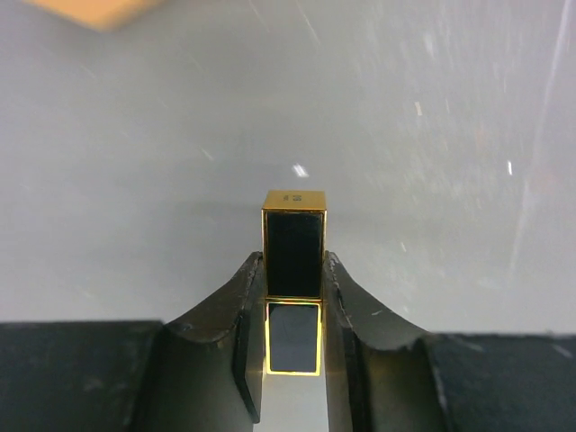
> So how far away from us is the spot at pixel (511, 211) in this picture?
7.2 in
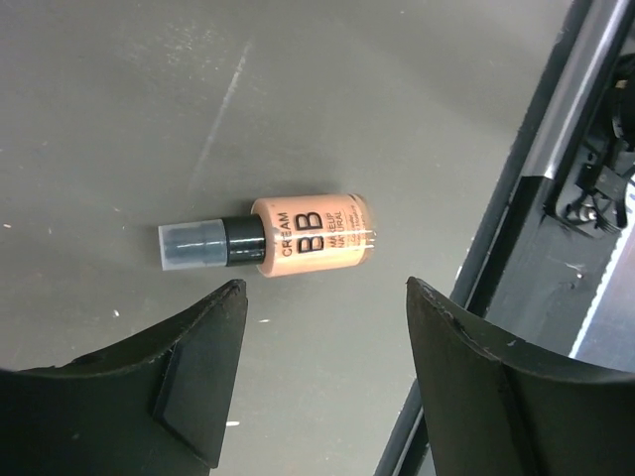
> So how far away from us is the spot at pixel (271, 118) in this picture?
7.3 in
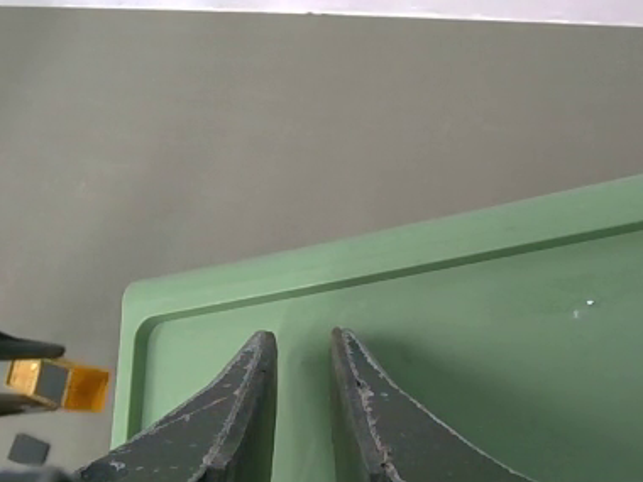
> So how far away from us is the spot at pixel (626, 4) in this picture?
14.2 in
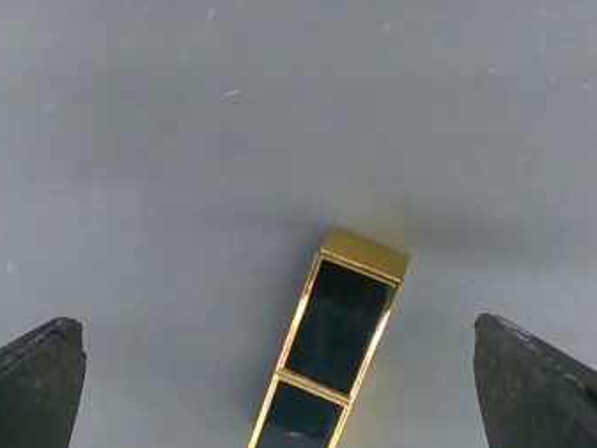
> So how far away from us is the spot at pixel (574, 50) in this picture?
6.7 in
